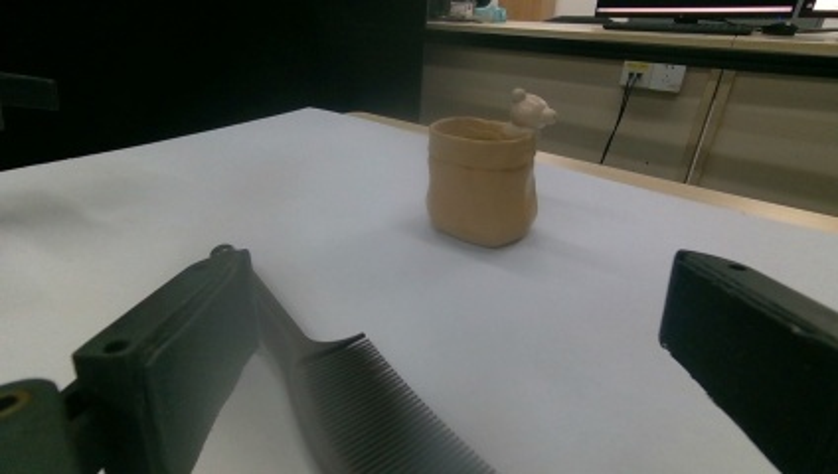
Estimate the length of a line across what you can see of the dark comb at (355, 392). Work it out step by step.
Physical size ≈ 4.9 cm
Edge pixels: (306, 440), (386, 363)
Size in pixels = √((386 − 306)² + (440 − 363)²) = 111 px
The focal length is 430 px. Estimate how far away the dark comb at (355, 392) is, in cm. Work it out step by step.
Distance from the camera = focal length × physical size ÷ size in pixels = 430 × 4.9 ÷ 111 = 19.0 cm
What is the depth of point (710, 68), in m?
1.164
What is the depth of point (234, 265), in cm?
8.3
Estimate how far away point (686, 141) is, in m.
1.315
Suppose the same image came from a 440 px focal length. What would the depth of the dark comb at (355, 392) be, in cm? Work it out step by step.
Distance from the camera = focal length × physical size ÷ size in pixels = 440 × 4.9 ÷ 111 = 19.4 cm
